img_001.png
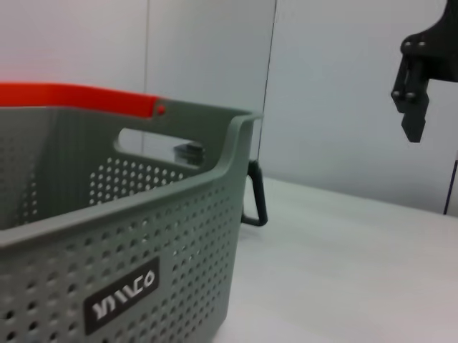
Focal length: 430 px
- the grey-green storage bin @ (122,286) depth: 0.235m
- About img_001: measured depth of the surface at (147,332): 0.264m
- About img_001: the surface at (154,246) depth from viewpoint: 0.252m
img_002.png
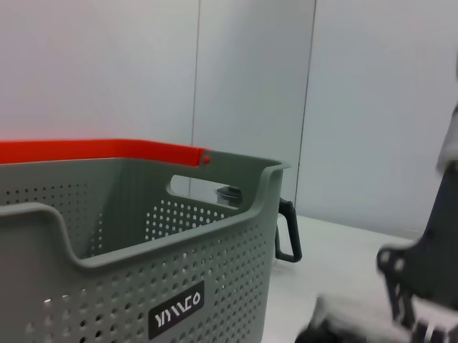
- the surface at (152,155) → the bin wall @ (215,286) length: 0.250m
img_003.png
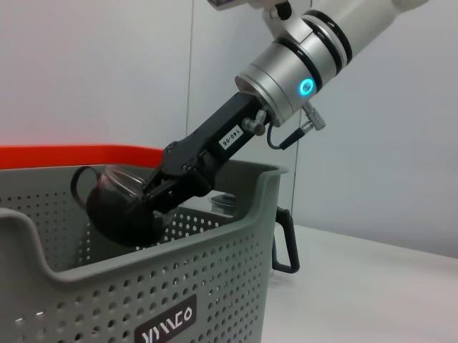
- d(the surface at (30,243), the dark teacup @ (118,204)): 0.193m
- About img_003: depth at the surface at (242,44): 0.787m
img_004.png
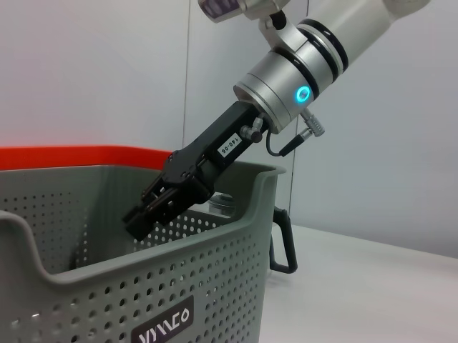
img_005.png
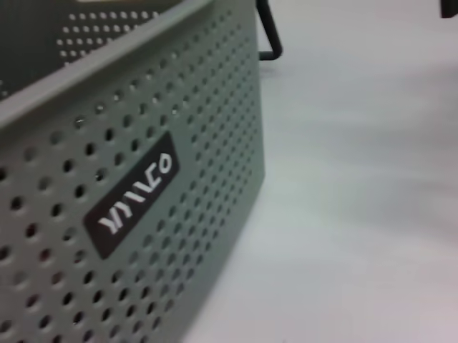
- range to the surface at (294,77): 0.502m
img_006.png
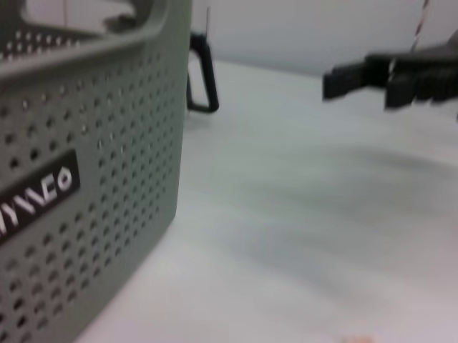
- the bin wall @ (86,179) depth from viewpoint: 0.210m
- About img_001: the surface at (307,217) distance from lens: 0.713m
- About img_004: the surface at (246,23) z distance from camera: 0.794m
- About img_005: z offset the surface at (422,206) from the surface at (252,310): 0.052m
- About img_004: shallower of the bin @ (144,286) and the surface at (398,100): the bin @ (144,286)
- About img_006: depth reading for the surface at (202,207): 0.381m
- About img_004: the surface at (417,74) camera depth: 0.878m
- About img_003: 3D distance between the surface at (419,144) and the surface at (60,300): 0.832m
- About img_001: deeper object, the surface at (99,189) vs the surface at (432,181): the surface at (432,181)
